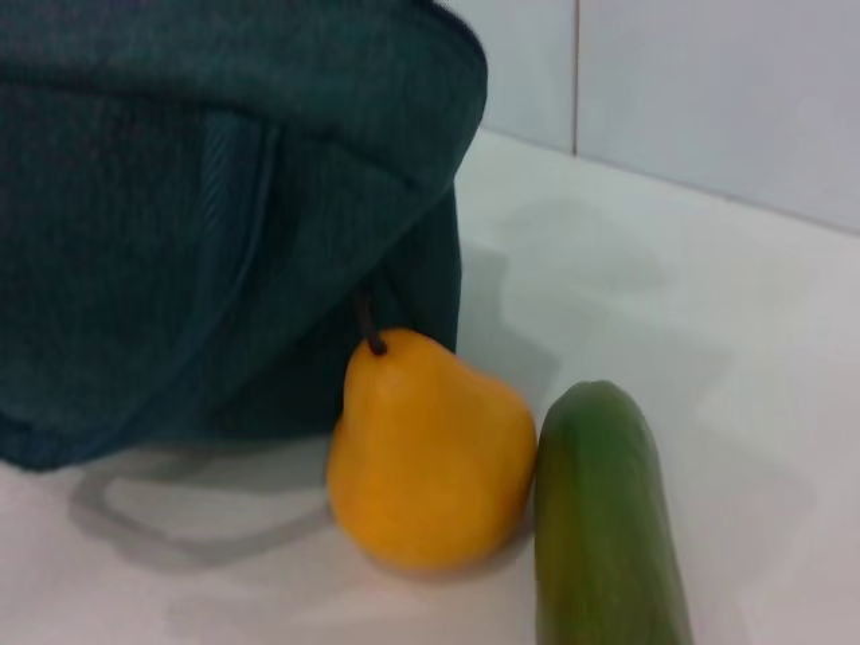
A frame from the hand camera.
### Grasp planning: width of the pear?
I'd put it at 2.6 inches.

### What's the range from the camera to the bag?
7.6 inches from the camera.

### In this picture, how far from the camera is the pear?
About 9.6 inches.

